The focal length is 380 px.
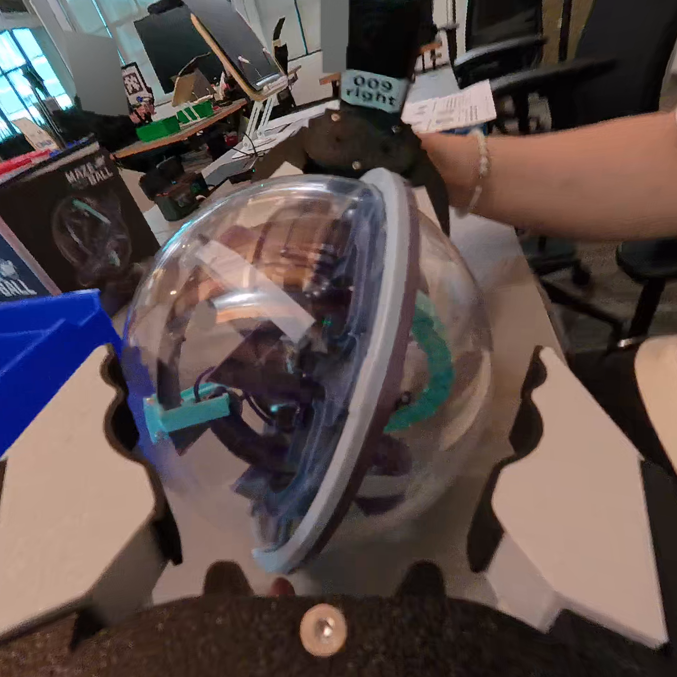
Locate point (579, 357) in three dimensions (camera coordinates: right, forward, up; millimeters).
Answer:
(231, 372, -21)

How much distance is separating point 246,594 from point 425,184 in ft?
0.817

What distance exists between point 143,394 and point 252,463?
0.152ft

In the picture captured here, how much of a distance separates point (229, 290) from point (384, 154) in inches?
7.03

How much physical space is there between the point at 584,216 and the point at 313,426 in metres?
0.337

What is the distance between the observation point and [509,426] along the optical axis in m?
0.218

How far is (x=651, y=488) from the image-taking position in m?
0.074

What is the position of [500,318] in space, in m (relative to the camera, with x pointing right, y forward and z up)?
(0.123, 0.297, 0.013)

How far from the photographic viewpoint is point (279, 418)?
109mm

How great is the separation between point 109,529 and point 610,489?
3.69 inches

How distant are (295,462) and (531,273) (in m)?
0.301

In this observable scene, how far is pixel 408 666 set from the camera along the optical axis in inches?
1.72

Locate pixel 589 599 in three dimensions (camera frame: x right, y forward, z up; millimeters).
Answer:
(38, 55, -39)

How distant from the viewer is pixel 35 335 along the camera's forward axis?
0.299 metres

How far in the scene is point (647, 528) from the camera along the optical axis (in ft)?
0.217

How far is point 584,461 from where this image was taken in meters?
0.080

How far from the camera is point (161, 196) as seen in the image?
774mm

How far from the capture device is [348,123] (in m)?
0.263
